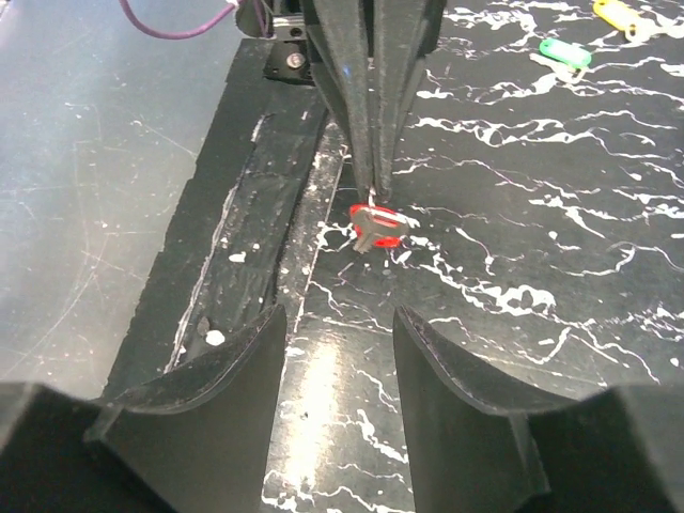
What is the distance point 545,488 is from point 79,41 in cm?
68.0

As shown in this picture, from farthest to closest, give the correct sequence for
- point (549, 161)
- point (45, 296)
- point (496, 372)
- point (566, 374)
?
point (45, 296)
point (549, 161)
point (566, 374)
point (496, 372)

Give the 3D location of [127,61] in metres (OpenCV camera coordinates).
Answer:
(-0.262, -0.243, 0.505)

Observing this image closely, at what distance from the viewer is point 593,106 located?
15.17 inches

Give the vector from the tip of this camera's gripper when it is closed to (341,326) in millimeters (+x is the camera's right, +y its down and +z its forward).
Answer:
(1, 36, 205)

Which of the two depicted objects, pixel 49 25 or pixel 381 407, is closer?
pixel 381 407

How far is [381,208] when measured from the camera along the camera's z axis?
17.2 cm

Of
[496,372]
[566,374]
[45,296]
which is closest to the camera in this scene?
[496,372]

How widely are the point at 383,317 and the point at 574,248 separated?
0.553 ft

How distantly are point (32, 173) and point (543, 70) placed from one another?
55.9cm

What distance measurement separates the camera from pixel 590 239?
34.5 centimetres

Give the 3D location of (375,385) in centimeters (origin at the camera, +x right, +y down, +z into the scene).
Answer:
(2.6, 9.9, 33.4)

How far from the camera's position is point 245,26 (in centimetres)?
49.0

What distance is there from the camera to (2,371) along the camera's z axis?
39.2cm

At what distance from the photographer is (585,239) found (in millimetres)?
346

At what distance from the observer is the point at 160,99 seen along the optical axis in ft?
1.557

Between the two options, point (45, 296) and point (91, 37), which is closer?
point (45, 296)

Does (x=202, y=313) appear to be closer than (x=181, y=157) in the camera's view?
Yes

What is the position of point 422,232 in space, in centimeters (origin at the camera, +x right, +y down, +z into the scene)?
(7.1, -2.5, 37.1)

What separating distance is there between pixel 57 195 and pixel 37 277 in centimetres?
9.4

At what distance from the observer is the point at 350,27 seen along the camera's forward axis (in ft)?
0.470

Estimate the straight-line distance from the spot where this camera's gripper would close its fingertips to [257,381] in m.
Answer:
0.053

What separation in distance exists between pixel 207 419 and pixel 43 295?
1.457 ft

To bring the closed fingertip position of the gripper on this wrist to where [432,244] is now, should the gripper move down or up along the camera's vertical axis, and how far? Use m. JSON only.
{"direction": "up", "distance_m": 0.034}

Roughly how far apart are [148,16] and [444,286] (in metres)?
0.502

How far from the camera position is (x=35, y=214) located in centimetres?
44.9

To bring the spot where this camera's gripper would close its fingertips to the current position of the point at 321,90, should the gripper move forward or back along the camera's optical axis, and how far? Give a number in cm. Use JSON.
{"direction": "forward", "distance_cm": 4.8}
